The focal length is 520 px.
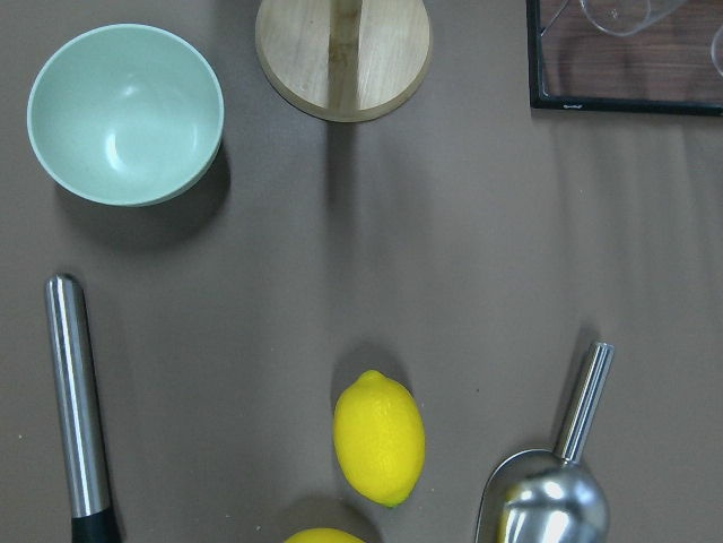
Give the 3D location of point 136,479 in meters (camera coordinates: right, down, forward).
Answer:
(-0.168, 0.155, 0.386)

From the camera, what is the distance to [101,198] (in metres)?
0.36

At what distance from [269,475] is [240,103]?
0.974 ft

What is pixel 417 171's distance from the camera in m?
0.44

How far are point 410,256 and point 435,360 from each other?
0.281ft

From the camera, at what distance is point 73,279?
15.39 inches

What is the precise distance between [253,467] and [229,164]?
238mm

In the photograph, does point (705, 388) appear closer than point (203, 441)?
No

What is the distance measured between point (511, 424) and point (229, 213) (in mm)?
280

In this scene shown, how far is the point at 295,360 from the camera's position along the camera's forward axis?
1.335 ft

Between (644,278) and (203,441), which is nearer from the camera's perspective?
(203,441)

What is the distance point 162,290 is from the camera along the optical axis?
40.6cm

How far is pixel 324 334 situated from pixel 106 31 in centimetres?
27.3

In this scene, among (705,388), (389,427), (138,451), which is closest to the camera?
(389,427)

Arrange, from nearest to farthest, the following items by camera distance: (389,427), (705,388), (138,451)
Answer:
(389,427)
(138,451)
(705,388)

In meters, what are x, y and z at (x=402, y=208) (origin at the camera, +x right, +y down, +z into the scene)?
(0.033, -0.050, 0.431)

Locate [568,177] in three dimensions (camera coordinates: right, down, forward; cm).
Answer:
(17.6, -7.9, 44.6)

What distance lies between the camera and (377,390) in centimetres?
36.0

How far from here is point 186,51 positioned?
0.38 m

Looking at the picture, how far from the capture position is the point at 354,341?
41.3 centimetres

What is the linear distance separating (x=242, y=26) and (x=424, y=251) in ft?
0.80

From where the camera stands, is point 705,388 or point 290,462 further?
point 705,388

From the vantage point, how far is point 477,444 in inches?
16.12
